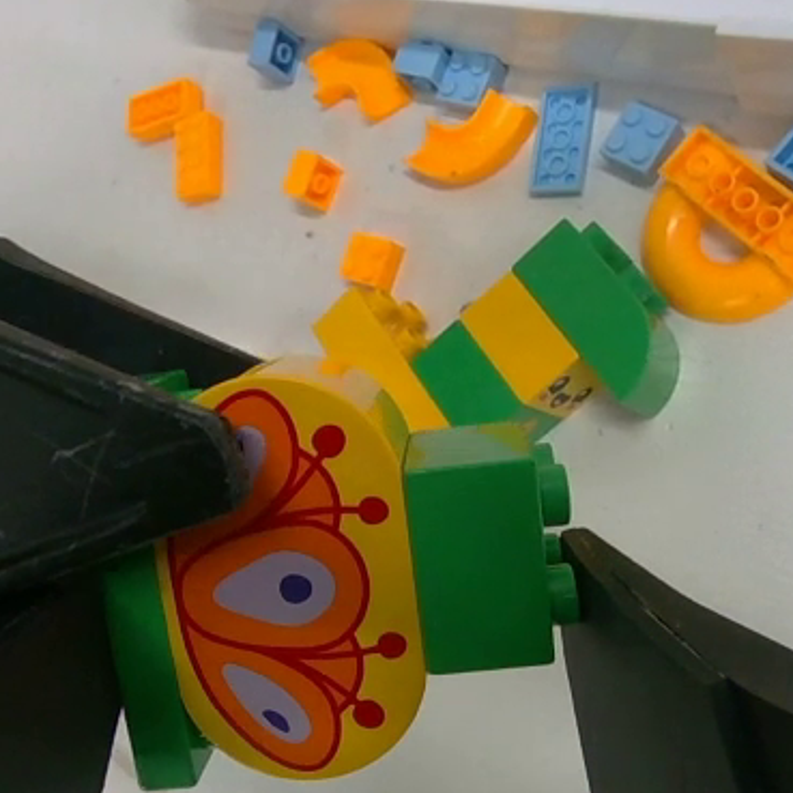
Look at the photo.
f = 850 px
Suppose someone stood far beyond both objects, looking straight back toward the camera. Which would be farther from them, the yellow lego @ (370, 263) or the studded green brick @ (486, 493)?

The studded green brick

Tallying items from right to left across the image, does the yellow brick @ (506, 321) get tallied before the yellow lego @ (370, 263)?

Yes

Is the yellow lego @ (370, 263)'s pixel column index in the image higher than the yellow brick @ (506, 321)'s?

No

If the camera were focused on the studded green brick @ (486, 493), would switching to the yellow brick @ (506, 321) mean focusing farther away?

Yes

